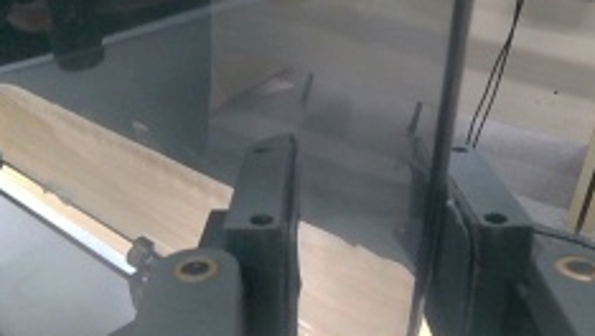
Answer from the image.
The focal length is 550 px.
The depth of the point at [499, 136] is 1.684 meters.
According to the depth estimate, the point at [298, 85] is 0.094 meters from the camera.
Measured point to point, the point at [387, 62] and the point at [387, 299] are 0.041 meters apart.
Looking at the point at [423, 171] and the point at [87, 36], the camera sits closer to the point at [423, 171].
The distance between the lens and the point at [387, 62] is 0.081 meters.
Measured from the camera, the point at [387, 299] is 0.096 meters away.
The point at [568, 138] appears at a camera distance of 1.233 meters.
